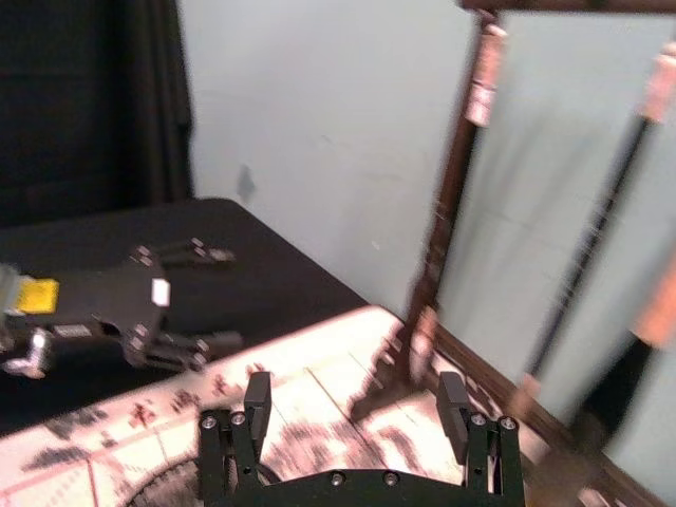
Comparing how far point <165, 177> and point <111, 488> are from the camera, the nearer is point <111, 488>.
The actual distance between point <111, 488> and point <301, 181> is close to 498 mm.
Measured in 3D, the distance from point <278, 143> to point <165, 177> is 426 mm.
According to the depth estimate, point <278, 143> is 733 mm from the camera.
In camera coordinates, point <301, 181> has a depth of 707 mm.
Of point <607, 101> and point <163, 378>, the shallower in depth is point <607, 101>.
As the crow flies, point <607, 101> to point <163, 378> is 482 mm.
